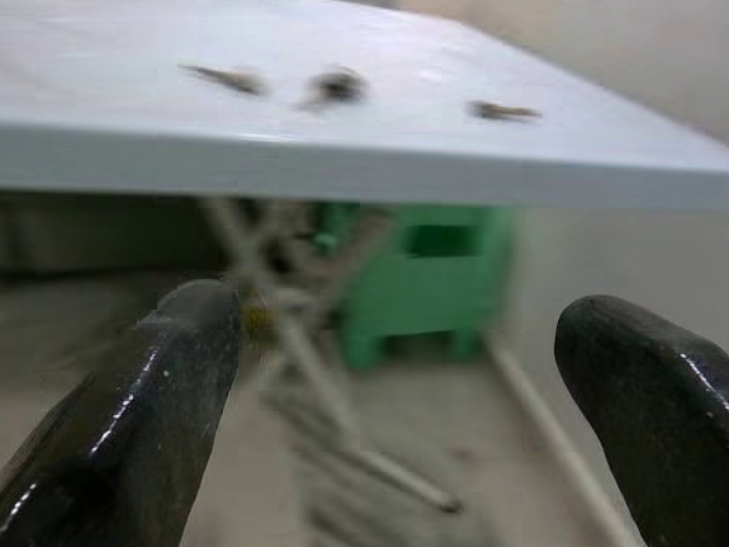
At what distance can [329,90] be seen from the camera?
1.411 feet

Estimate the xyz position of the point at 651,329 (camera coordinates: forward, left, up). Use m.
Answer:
(0.082, -0.047, -0.009)

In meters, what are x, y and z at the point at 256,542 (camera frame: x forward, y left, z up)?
(0.847, 0.180, -0.448)

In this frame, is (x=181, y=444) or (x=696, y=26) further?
(x=696, y=26)

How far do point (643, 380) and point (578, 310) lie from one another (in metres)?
0.024

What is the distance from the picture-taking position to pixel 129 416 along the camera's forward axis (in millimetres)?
61

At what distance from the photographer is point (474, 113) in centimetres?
44.8

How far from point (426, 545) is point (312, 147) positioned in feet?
2.568

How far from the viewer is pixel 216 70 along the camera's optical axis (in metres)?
0.425

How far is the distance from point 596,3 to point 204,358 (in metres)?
1.097

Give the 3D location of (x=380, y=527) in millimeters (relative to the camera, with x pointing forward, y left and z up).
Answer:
(891, -29, -444)

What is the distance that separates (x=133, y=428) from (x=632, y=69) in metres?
1.042

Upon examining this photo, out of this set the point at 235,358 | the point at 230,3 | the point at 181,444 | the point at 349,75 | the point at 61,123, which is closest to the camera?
the point at 181,444

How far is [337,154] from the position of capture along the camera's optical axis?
352 millimetres

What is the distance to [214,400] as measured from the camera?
88 millimetres

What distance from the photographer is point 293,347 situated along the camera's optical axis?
0.773 m

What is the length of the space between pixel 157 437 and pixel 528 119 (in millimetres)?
465

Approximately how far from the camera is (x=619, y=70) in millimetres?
907

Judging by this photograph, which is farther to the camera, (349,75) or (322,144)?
(349,75)

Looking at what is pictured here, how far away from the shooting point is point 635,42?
0.883m

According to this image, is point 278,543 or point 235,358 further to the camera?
point 278,543

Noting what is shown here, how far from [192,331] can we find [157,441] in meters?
0.018

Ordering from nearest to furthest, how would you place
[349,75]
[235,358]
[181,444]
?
[181,444]
[235,358]
[349,75]
